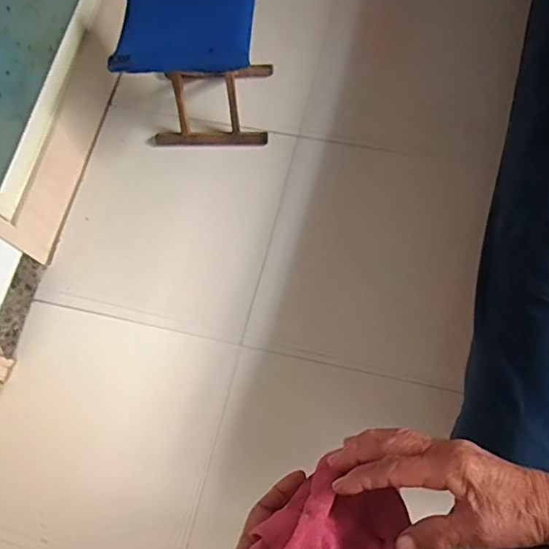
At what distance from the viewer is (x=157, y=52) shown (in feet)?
4.288

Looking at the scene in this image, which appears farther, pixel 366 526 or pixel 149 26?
pixel 149 26

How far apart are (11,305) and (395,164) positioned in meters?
1.028

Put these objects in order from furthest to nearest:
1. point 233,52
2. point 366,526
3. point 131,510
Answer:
point 131,510
point 233,52
point 366,526

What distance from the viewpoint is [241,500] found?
128.0 centimetres

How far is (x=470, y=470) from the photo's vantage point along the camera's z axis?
1.103 feet

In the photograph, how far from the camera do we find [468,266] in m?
1.276

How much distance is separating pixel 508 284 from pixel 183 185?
3.278ft

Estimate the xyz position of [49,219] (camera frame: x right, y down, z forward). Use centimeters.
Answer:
(-58.4, -13.7, 147.2)

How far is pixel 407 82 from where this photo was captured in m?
1.514

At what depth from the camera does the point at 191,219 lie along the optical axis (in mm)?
1562

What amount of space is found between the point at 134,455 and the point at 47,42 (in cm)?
109.2

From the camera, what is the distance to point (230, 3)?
52.48 inches

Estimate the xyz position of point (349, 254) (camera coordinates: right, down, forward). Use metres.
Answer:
(0.193, -0.050, 1.378)

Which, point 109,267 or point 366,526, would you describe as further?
point 109,267

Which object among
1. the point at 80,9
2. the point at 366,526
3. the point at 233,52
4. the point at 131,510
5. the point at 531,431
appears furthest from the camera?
the point at 80,9

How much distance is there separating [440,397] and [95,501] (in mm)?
915

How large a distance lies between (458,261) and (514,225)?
1.172 ft

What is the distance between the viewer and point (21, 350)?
1417 millimetres

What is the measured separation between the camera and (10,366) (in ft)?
4.570

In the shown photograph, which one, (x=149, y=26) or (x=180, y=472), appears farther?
(x=180, y=472)

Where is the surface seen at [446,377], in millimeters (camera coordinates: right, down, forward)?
(412, 248, 1249)

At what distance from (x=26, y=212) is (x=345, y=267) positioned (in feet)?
2.656
